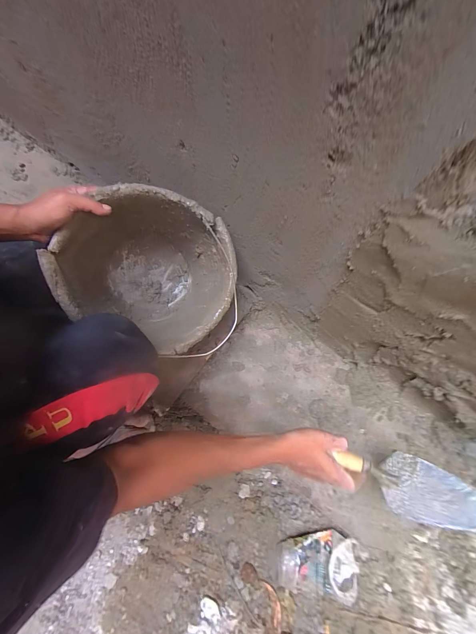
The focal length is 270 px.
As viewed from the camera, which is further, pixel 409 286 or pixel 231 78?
pixel 409 286

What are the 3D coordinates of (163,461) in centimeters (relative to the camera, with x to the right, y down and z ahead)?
(-10.5, 20.5, 38.2)

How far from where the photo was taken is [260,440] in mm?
414

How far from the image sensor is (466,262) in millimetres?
292

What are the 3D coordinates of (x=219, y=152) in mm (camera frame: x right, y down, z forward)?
(-28, -242, 397)

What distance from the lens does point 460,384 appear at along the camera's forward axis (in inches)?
17.89

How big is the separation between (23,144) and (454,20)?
1.122 m

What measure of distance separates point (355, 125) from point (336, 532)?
678 millimetres

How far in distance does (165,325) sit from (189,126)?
0.377 meters

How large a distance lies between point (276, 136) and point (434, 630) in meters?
0.860

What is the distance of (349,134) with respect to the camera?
0.878 ft

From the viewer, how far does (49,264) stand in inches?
16.64

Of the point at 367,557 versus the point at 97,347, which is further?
the point at 367,557

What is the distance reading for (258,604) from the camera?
1.695ft

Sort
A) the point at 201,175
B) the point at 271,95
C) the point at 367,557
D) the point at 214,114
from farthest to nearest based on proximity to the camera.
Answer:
the point at 367,557
the point at 201,175
the point at 214,114
the point at 271,95

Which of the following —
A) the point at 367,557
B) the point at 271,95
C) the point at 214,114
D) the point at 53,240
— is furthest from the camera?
the point at 367,557

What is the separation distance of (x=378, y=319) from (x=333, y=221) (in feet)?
0.665

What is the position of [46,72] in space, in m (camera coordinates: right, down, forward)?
(-0.370, -0.473, 0.521)

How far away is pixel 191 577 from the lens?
54.1 centimetres

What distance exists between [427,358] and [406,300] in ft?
0.480

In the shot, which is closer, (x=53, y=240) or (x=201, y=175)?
(x=53, y=240)

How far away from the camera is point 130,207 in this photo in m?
0.475

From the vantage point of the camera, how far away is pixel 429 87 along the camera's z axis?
0.206 metres
